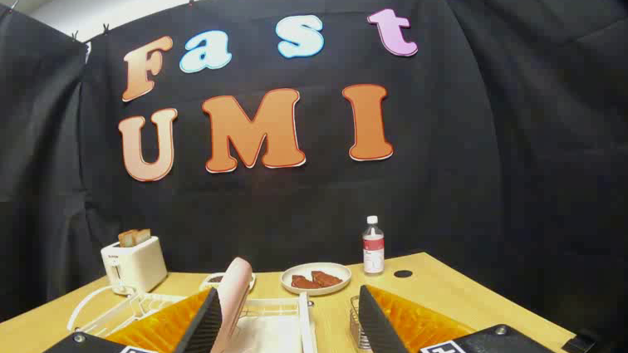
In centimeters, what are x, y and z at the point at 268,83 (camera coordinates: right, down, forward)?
(-15.7, -38.6, 91.9)

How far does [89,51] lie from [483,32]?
6.122ft

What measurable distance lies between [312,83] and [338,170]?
0.368 meters

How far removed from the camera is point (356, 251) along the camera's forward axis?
3.013 feet

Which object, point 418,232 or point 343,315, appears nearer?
point 343,315

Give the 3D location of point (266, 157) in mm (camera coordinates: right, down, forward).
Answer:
(-162, -75, 915)

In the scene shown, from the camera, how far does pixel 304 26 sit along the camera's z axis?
927mm

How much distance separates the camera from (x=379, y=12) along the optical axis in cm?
93.3

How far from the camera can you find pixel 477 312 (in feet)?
1.366

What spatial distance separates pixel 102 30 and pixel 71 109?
540 millimetres

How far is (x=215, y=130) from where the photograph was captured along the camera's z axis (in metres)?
0.910

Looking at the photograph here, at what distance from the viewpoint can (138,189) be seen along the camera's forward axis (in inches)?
35.53

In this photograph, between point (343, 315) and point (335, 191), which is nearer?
point (343, 315)

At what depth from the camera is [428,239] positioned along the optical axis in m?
0.924

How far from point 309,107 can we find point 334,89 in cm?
12.1

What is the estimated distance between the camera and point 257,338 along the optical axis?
415 mm

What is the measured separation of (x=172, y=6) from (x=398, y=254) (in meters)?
1.589

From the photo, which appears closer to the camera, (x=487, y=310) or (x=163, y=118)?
(x=487, y=310)

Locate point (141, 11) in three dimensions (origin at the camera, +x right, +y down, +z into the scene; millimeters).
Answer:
(-833, -975, 910)

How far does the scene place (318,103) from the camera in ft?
3.026

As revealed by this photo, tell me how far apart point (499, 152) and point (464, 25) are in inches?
25.43
